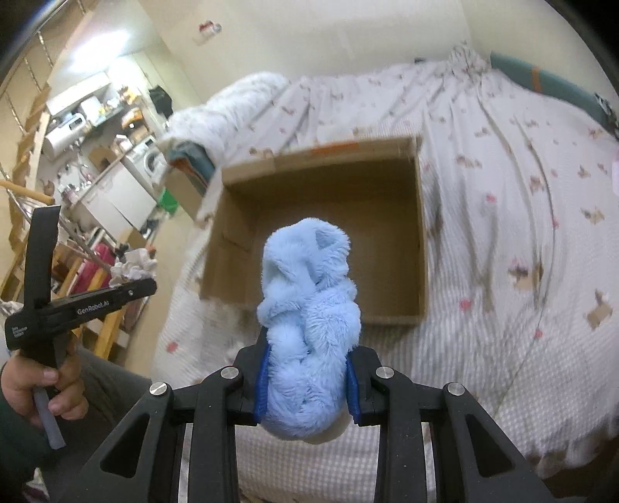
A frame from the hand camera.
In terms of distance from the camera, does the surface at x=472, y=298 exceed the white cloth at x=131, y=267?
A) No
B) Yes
B)
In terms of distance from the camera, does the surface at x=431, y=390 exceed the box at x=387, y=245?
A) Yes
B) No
B)
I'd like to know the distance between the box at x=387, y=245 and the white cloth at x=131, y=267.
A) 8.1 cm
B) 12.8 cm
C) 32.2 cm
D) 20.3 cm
C)
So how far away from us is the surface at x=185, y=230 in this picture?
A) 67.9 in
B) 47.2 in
A)
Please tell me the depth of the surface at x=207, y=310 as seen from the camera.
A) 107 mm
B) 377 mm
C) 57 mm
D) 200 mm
B)
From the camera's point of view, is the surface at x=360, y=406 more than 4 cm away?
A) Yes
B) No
A)
